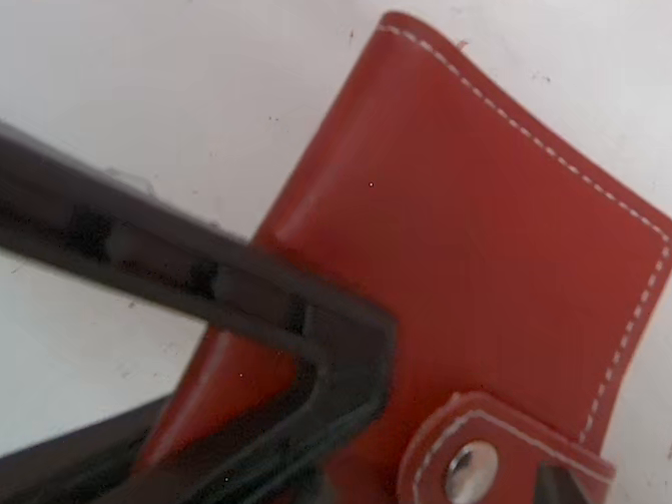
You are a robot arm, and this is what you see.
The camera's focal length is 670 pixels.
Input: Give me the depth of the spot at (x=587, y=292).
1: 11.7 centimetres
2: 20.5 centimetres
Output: 1: 11.7 centimetres
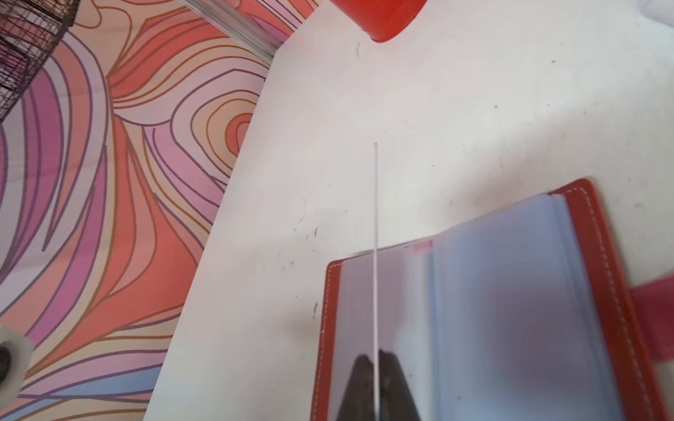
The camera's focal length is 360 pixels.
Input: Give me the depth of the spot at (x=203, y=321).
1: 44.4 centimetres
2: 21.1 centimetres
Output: 1: 44.4 centimetres
